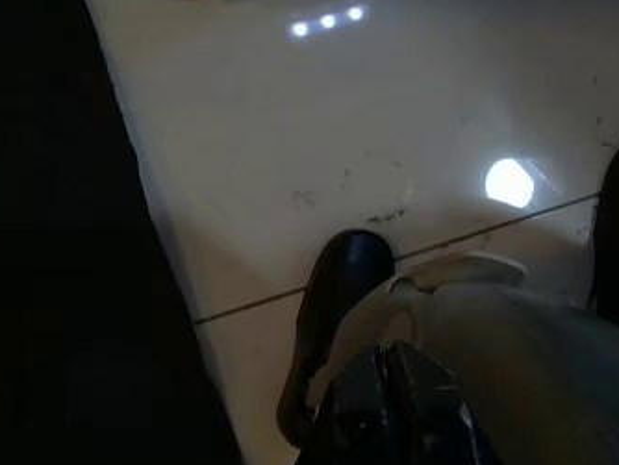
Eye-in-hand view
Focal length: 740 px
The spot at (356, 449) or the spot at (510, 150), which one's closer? the spot at (356, 449)
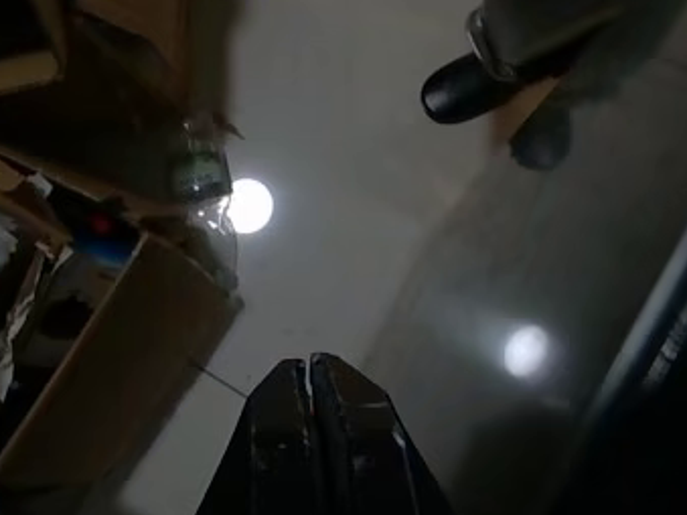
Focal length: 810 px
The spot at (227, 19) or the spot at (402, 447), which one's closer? the spot at (402, 447)
